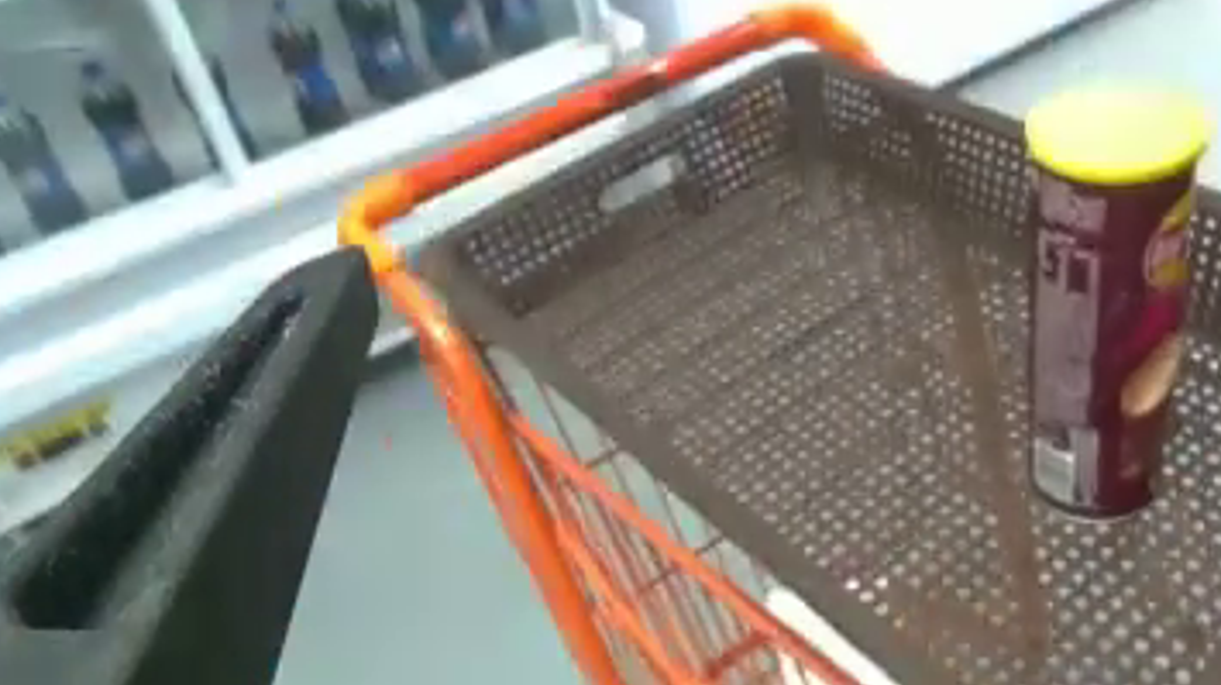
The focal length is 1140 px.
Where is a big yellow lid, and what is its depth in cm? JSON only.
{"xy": [1116, 135], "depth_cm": 45.8}
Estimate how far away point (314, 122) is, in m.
1.741
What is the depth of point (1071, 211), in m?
0.460
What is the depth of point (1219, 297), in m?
0.630
